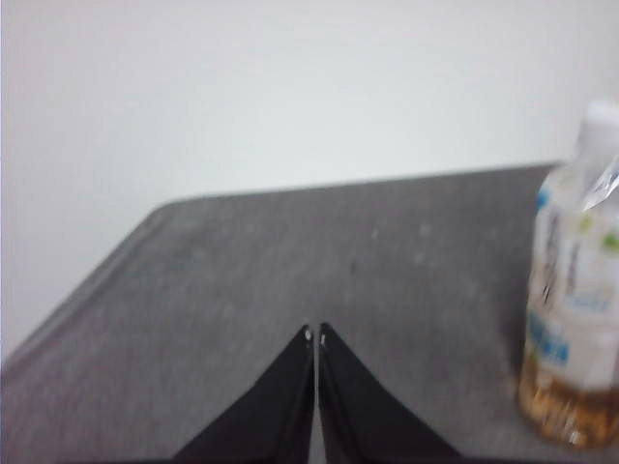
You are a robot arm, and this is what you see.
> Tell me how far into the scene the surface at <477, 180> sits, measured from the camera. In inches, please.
Approximately 26.3 inches.
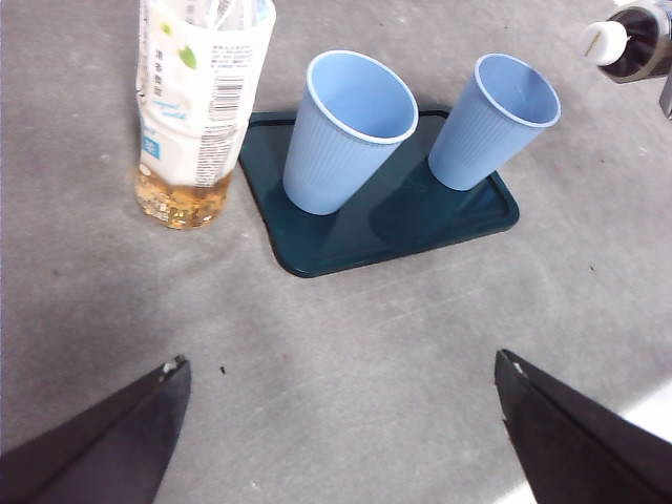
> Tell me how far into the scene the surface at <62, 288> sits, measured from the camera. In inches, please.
Approximately 11.8 inches.
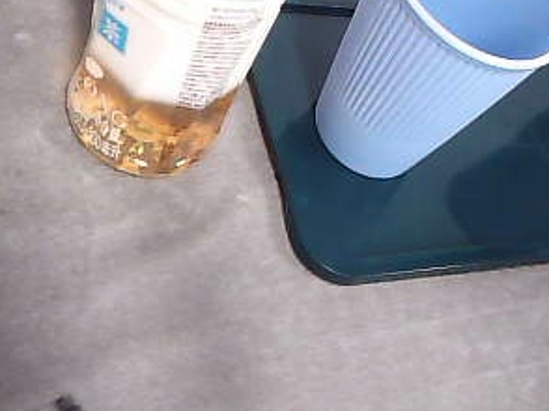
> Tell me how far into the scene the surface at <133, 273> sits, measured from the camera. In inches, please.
Approximately 13.5 inches.
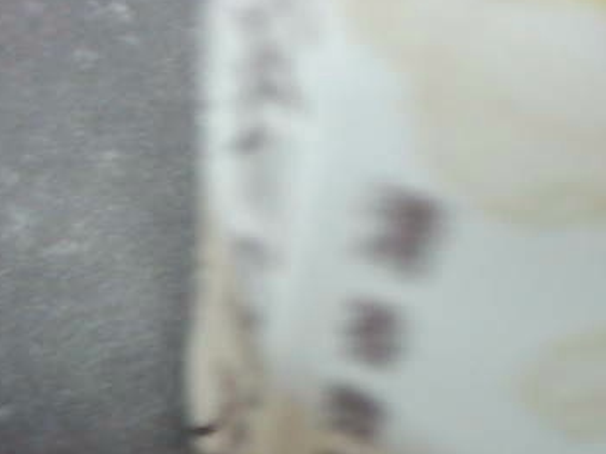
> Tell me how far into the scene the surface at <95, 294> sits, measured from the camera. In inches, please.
Approximately 8.5 inches.
